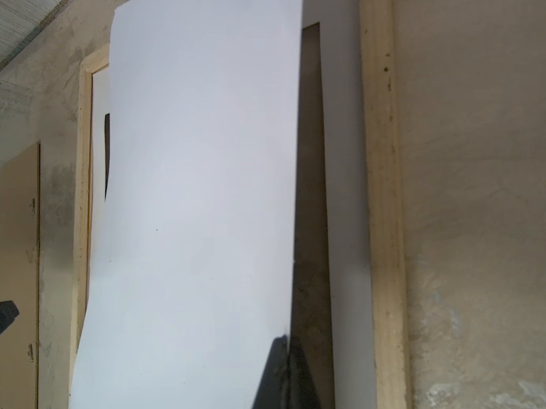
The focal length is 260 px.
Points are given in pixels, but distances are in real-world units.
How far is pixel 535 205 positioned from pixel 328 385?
14.2 cm

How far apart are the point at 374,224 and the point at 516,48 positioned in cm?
10.2

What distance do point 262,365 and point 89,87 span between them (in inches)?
13.49

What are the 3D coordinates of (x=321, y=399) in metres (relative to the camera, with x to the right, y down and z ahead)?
(0.031, 0.114, 0.162)

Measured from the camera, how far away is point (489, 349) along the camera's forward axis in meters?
0.119

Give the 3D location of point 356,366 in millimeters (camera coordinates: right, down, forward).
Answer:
(50, 89, 151)

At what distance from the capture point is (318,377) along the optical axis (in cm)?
16.3

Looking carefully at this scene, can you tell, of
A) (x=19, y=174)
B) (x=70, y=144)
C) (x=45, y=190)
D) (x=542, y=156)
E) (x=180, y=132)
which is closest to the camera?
(x=542, y=156)

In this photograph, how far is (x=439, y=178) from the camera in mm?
134

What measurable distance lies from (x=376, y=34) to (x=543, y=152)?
96 millimetres

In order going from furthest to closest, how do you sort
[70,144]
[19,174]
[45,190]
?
[19,174] > [45,190] > [70,144]

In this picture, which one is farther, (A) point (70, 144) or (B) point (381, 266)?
(A) point (70, 144)

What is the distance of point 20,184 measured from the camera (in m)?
0.465

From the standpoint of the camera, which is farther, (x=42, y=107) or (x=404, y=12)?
(x=42, y=107)

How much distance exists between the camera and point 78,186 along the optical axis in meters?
0.318

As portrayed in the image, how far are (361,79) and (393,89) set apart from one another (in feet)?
0.090

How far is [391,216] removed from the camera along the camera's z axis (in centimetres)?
13.0

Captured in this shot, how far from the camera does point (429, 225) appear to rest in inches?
5.32

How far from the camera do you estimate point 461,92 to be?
0.427 feet

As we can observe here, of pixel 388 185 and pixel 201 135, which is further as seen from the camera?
pixel 201 135

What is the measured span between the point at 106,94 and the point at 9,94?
0.389 metres

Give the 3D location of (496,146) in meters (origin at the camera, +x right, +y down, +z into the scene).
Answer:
(0.108, -0.026, 0.121)

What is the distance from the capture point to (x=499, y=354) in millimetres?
117
